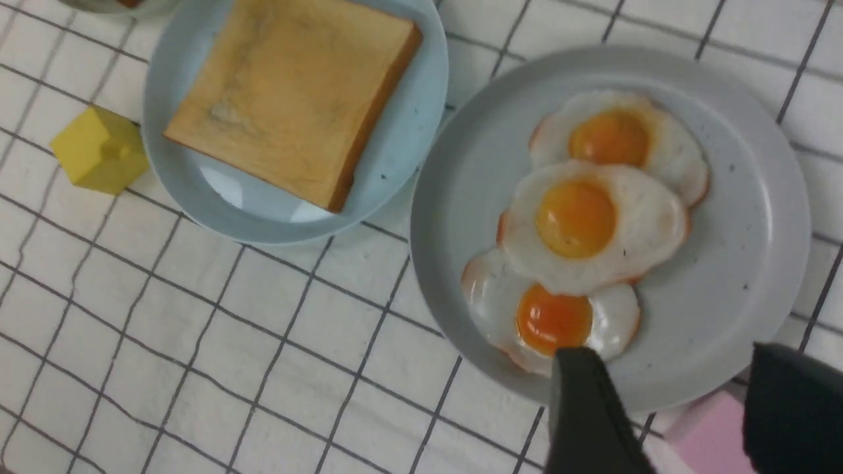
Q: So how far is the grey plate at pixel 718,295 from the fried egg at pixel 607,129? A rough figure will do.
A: 10cm
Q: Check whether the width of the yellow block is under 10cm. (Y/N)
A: Y
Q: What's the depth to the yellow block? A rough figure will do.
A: 35cm
